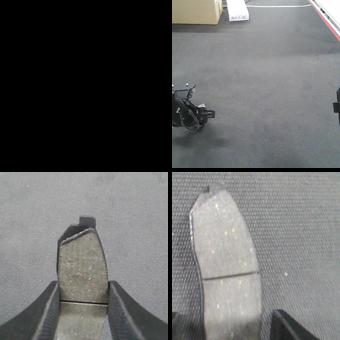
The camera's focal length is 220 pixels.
The fingertips would draw even with the belt near (322, 239) after a forward move of 2.3 in.
To line the gripper up with the belt near (322, 239), it should move 2.8 in right and 1.3 in up.
